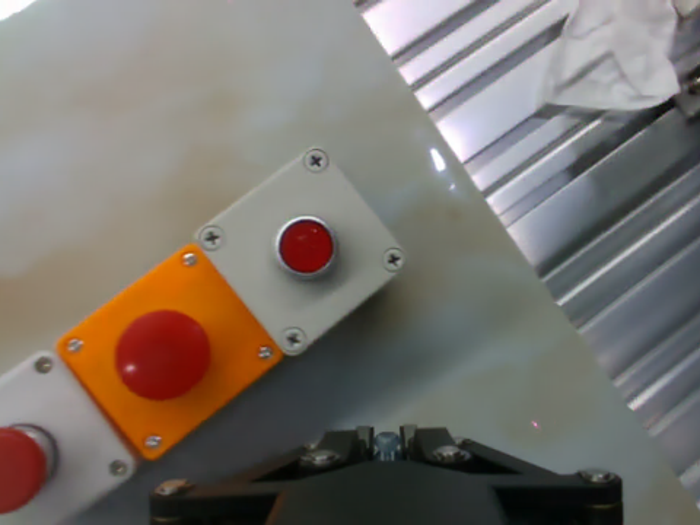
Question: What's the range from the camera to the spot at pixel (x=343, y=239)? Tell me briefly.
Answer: The estimated depth of the spot at pixel (x=343, y=239) from the camera is 30.6 cm.

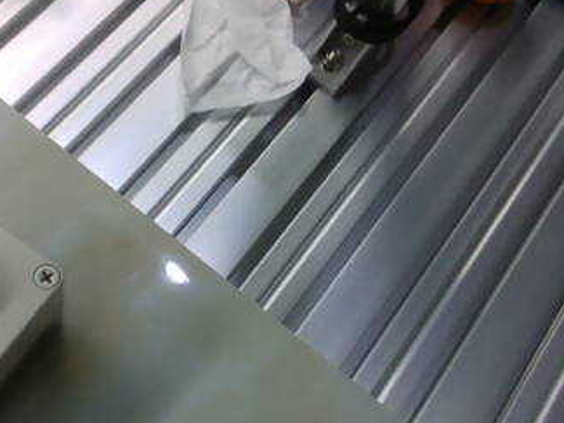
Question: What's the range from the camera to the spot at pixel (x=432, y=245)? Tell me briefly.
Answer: The estimated depth of the spot at pixel (x=432, y=245) from the camera is 47.9 cm.

